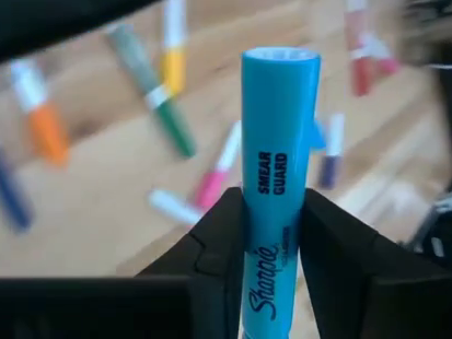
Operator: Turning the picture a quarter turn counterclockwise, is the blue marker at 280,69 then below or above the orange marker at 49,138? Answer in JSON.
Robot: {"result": "above"}
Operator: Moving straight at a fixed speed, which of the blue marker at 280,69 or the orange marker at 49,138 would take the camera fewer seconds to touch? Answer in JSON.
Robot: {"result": "the blue marker"}
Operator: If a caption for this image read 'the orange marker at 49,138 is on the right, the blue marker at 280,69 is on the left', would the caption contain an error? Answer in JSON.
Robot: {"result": "yes"}
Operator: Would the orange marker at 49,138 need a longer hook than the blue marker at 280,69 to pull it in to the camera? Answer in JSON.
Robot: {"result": "yes"}
